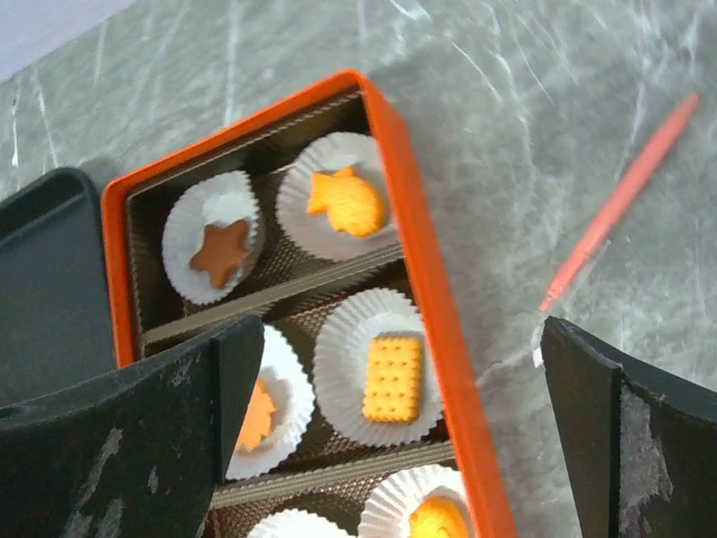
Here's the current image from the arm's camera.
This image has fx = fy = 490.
After mirroring the image left-to-right, is the brown star on the left or right side? right
Which way should the brown star slide to reach the nearer side edge of the photo, left or right? left
To push the black tray at (x=25, y=325) off the farther of the photo's left and right edges, which side of it do I poke, right or left? left
